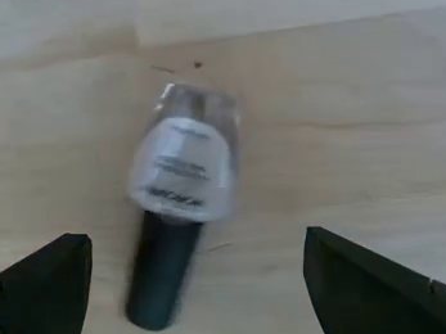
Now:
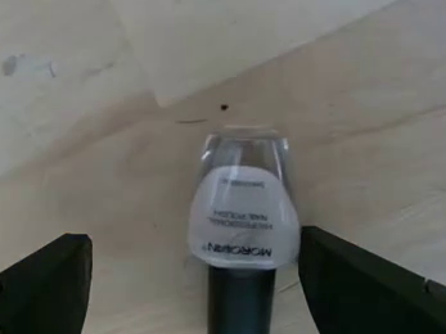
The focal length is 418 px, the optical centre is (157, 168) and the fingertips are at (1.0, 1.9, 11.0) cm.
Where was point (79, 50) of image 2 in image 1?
out of view
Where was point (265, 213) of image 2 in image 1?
[205, 166]
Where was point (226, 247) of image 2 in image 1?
[162, 191]
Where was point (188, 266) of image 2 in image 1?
[119, 205]
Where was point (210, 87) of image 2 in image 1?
[188, 42]
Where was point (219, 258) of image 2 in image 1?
[153, 202]
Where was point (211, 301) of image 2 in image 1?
[138, 245]
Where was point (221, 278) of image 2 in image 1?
[153, 224]
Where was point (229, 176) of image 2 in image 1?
[179, 125]
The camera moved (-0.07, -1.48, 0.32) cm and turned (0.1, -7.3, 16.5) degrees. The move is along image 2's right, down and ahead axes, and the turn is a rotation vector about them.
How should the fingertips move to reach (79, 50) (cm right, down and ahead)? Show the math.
In image 1: out of view, so can't triangulate
Depth by eye ≈ 10.0 cm
Right of the camera = (x - centre x) × depth / focal length = (79 - 157) × 10.0 / 418 = -1.9 cm
Down from the camera = (y - centre y) × depth / focal length = (50 - 168) × 10.0 / 418 = -2.8 cm
Offset = (right, down, depth) - fingertips = (-1.9, -2.8, 10.0) - (1.0, 1.9, 11.0) = (-2.9, -4.7, -1.0) cm
Is that point where the fingertips would close? no
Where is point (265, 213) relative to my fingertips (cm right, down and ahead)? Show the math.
In image 1: (205, 166)
Lens distortion: small
Without the rotation = (205, 166) rotated by (-0.1, 7.3, -16.5) degrees = (257, 145)
Parallax in y = 145 - 213 = -68 px
Pixels from centre = 145 - 168 = -23 px
Depth = (focal length × move down - pixels from centre × move ahead) / parallax = (418 × (-1.48) - (-23) × 0.32) / (-68) = (-618.64 - (-7.36)) / (-68) = -611.28 / (-68) = 9.0 cm
Right of the camera = (x - centre x) × depth / focal length = (265 - 157) × 9.0 / 418 = 2.3 cm
Down from the camera = (y - centre y) × depth / focal length = (213 - 168) × 9.0 / 418 = 1.0 cm
Offset = (right, down, depth) - fingertips = (2.3, 1.0, 9.0) - (1.0, 1.9, 11.0) = (1.3, -0.9, -2.0) cm
Is that point where the fingertips would close? maybe
